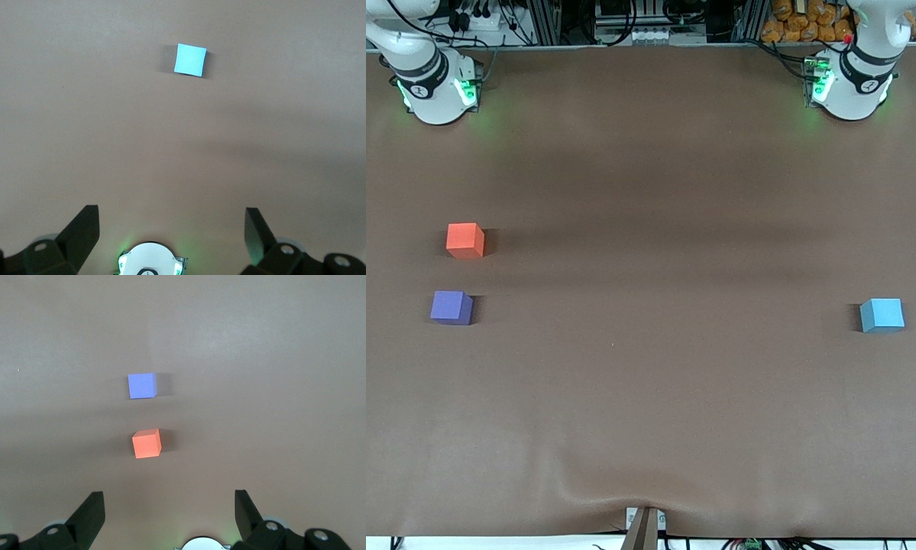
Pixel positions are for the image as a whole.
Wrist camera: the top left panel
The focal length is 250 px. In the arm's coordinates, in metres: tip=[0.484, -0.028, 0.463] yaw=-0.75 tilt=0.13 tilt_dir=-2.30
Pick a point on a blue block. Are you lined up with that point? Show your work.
Blue block: pixel (189, 60)
Going straight down, the gripper lands at: (183, 111)
Offset right in the picture ≈ 0.018 m
Offset up in the picture ≈ 0.120 m
Picture right, in the arm's axes = (cos(yaw), sin(yaw)) = (cos(-0.75), sin(-0.75)) = (0.732, -0.682)
Picture up, in the arm's axes = (-sin(yaw), cos(yaw)) = (0.682, 0.732)
Move = offset right × picture right + offset up × picture up = 0.018 × (0.732, -0.682) + 0.120 × (0.682, 0.732) = (0.095, 0.076) m
Target = tip + move = (0.484, -0.028) + (0.095, 0.076) = (0.579, 0.048) m
Length of the move = √(0.095² + 0.076²) = 0.122 m
Lined up (within 0.02 m)? 0.122 ≥ 0.02, so no
